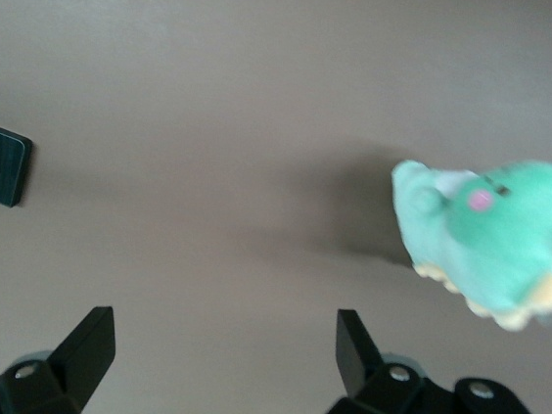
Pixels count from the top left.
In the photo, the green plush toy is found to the right of the gripper.
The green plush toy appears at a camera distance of 0.286 metres.
